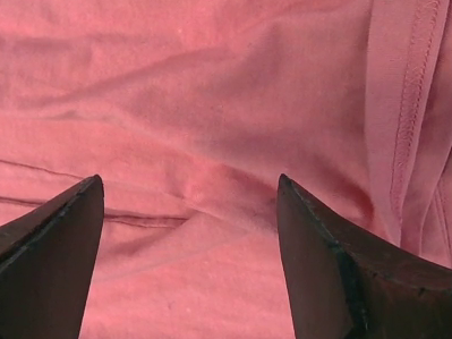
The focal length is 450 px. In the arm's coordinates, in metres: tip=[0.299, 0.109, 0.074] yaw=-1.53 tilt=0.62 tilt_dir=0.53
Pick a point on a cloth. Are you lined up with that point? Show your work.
Cloth: pixel (188, 78)
Spot straight below the gripper: (236, 130)
Error right in the image ≈ -0.023 m
Error up in the image ≈ 0.023 m
Image right, in the arm's axes = (cos(yaw), sin(yaw)) = (cos(-1.53), sin(-1.53)) = (0.041, -0.999)
Image up, in the arm's axes = (-sin(yaw), cos(yaw)) = (0.999, 0.041)
Move = error right · image right + error up · image up = -0.023 · (0.041, -0.999) + 0.023 · (0.999, 0.041) = (0.022, 0.024) m
Goal = tip + move = (0.299, 0.109) + (0.022, 0.024) = (0.321, 0.133) m
Length of the move = √(0.022² + 0.024²) = 0.033 m
Lined up (within 0.02 m)? 0.033 ≥ 0.02, so no
